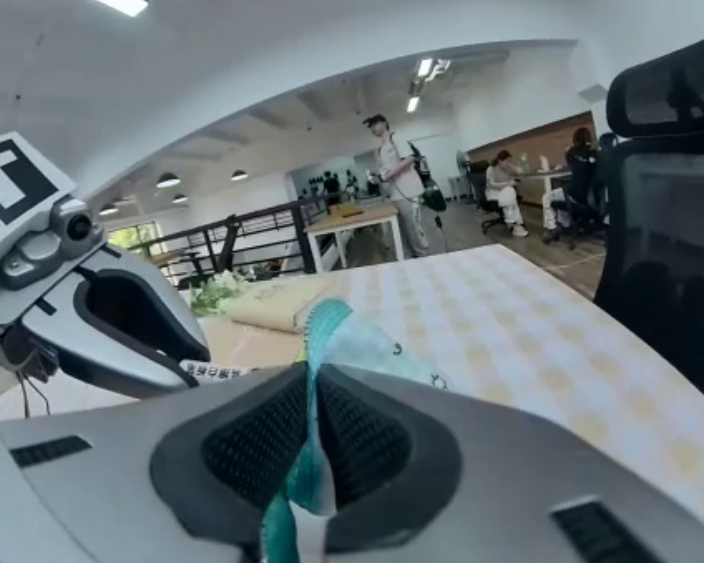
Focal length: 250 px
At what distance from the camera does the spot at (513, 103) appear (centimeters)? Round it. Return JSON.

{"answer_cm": 332}

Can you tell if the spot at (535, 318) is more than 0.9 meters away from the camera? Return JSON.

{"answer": false}

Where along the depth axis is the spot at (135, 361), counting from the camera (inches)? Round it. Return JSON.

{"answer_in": 4}

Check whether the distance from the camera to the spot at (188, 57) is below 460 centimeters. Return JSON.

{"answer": true}

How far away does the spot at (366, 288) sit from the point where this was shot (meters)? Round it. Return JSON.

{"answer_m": 0.63}

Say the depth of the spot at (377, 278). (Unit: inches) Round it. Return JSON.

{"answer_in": 27}

